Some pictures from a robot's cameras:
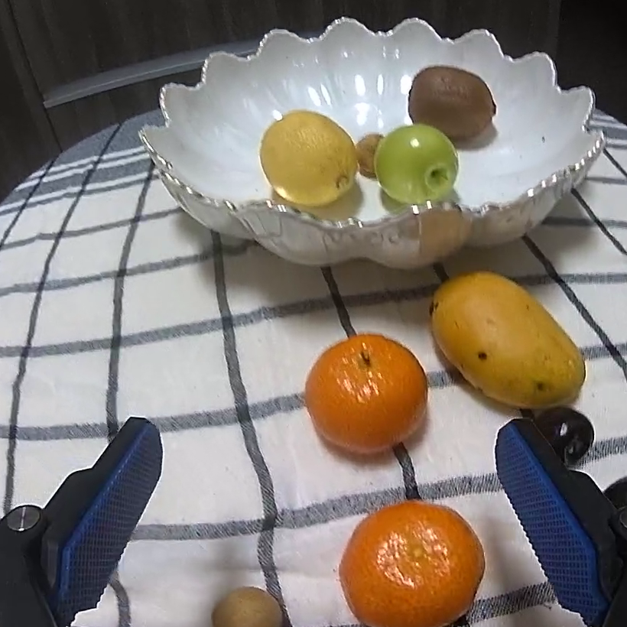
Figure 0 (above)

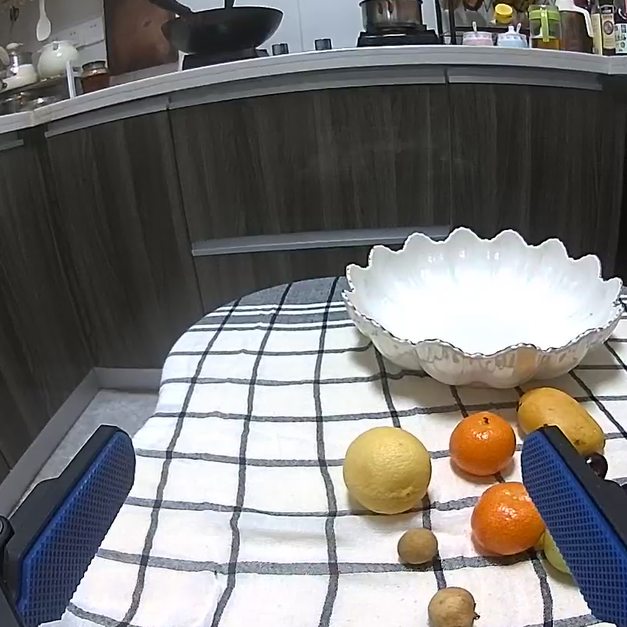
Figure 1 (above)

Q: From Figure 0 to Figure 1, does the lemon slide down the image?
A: Yes.
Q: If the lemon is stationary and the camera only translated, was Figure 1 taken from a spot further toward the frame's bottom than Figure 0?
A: No.
